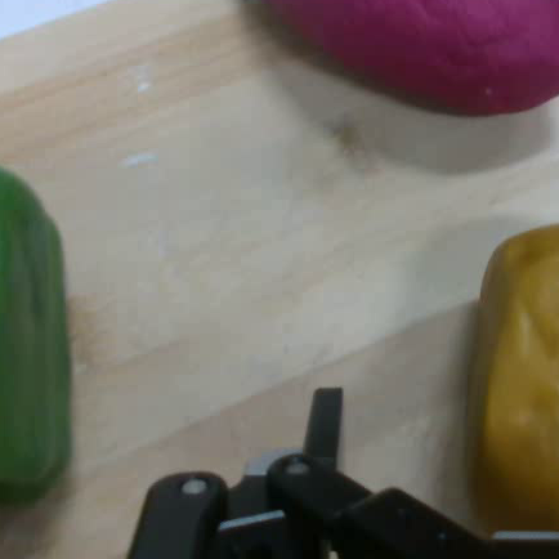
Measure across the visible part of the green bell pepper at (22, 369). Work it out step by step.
Physical span ≈ 7.5 cm
Opposite edges: (22, 180), (22, 501)
Span in pixels = 501 - 180 = 321 px
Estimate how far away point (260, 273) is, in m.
0.236
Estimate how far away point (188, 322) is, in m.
0.230
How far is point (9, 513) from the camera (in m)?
0.212
